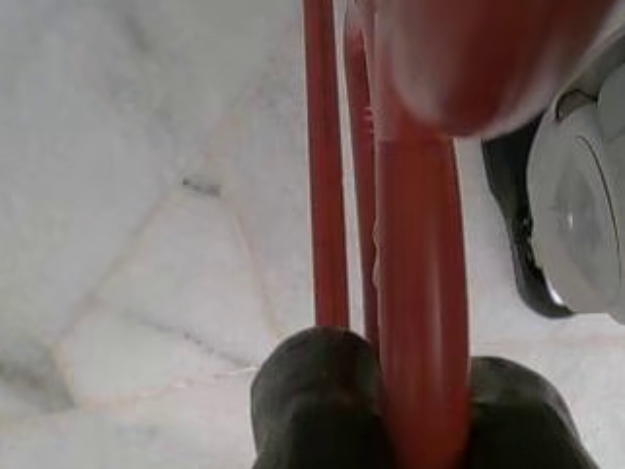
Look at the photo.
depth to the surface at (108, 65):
63.7 cm
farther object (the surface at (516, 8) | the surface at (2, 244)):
the surface at (2, 244)
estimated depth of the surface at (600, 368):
61.7 cm
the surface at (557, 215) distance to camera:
43.7 cm
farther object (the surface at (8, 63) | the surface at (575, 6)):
the surface at (8, 63)
